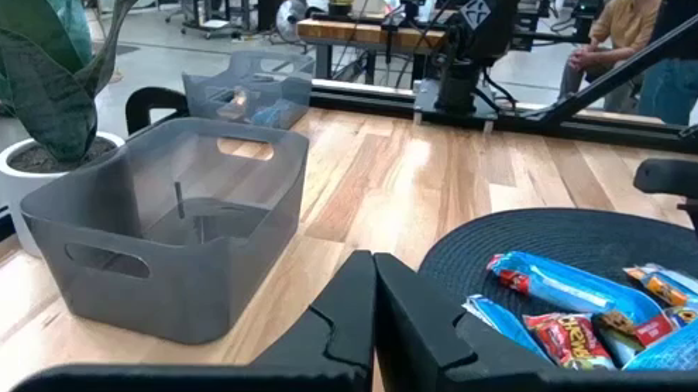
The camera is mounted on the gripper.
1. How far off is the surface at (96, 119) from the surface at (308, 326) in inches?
About 14.5 inches.
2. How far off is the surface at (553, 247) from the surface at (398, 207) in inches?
About 5.9 inches.
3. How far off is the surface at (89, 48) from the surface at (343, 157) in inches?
About 12.7 inches.
